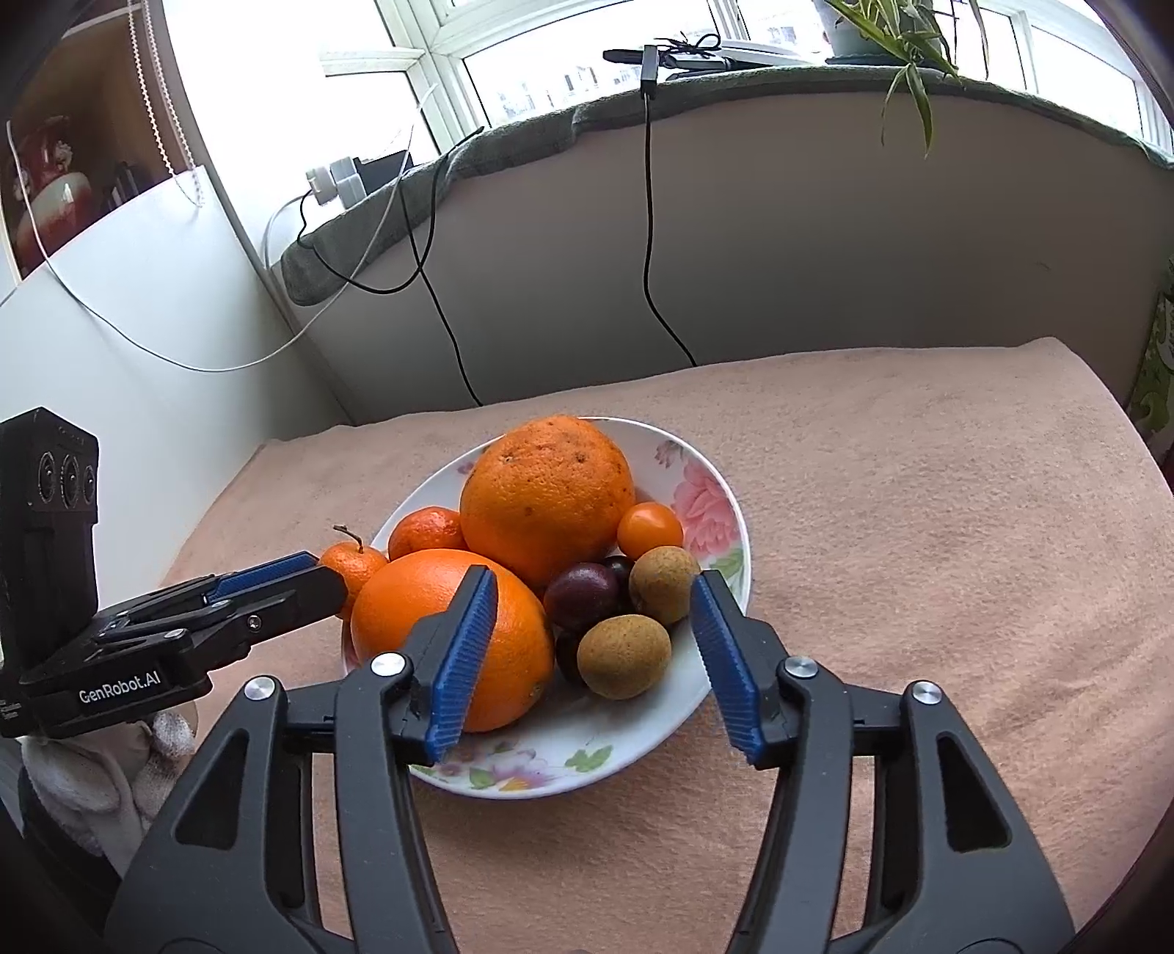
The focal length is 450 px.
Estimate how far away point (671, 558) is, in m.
0.139
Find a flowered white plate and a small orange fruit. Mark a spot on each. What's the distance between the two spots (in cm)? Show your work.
Flowered white plate: pixel (572, 740), depth ≈ 12.5 cm
Small orange fruit: pixel (650, 525), depth ≈ 15.8 cm
Difference in the image plane ≈ 7.2 cm
Depth difference = 15.8 − 12.5 = 3.3 cm
Distance = √(difference in the image plane² + depth difference²) = √(7.2² + 3.3²) = 7.9 cm
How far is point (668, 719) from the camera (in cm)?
11.3
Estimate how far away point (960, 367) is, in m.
0.204
